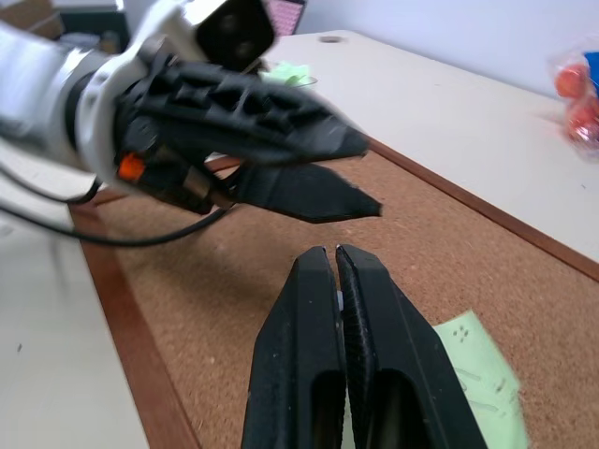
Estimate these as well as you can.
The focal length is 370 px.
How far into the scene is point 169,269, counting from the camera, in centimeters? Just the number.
23.5

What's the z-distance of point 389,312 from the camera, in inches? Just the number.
2.7

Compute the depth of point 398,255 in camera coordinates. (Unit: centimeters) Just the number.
25.4

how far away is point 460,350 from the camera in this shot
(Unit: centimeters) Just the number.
18.8

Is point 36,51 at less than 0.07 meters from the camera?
no

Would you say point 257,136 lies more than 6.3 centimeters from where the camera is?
yes

